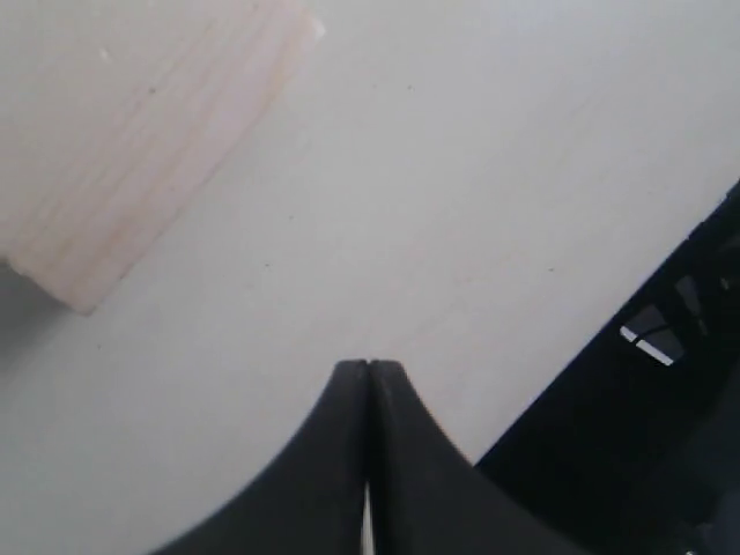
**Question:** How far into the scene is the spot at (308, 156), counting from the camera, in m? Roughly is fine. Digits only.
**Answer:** 0.21

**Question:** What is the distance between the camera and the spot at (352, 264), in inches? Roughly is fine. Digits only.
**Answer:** 8

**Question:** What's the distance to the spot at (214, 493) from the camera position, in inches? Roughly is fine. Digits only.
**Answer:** 8

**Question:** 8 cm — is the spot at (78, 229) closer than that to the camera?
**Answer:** No

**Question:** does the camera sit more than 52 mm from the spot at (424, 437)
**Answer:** Yes

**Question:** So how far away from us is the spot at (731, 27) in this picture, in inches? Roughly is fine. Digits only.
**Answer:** 11

